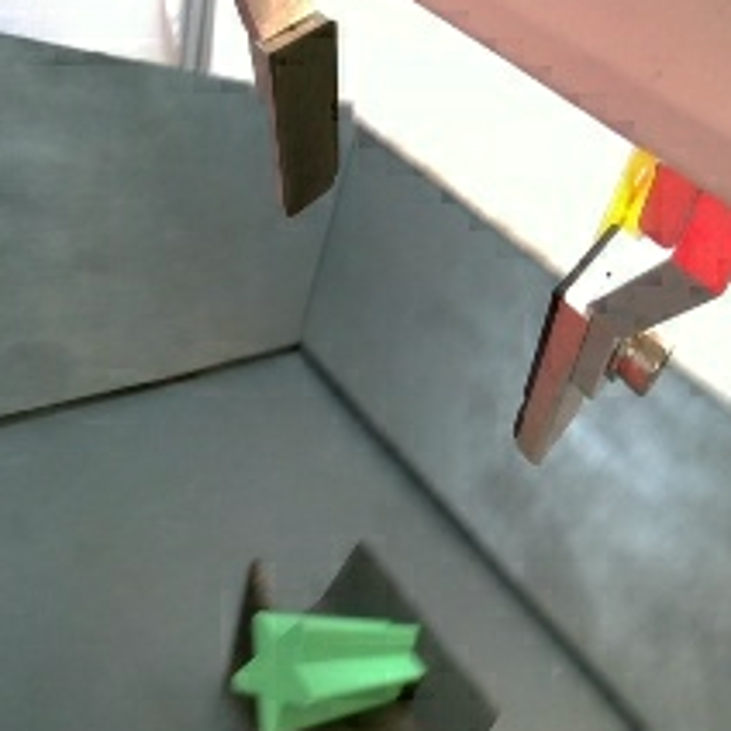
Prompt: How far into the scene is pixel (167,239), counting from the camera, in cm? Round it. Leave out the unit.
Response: 47

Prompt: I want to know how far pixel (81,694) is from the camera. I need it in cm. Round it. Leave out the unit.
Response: 28

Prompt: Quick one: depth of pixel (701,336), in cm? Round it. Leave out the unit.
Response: 53

